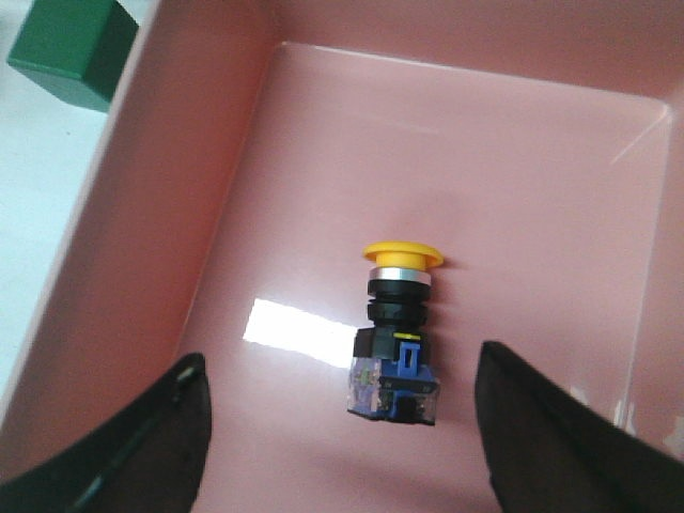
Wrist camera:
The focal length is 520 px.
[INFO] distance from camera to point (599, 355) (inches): 10
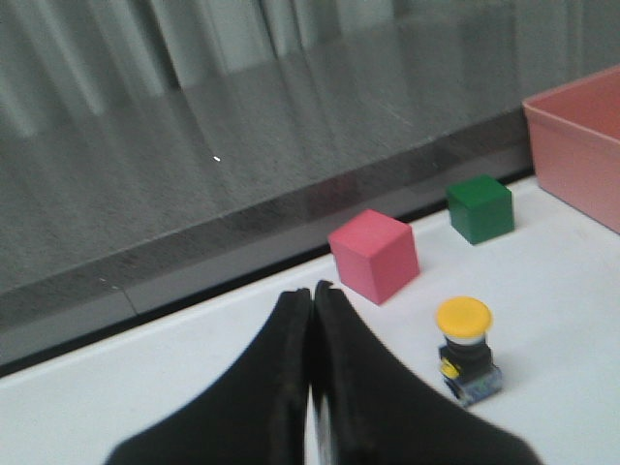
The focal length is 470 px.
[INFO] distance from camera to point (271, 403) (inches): 3
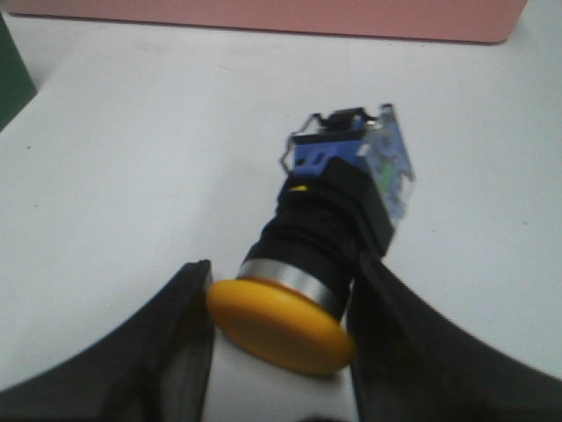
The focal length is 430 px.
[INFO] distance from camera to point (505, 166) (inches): 7
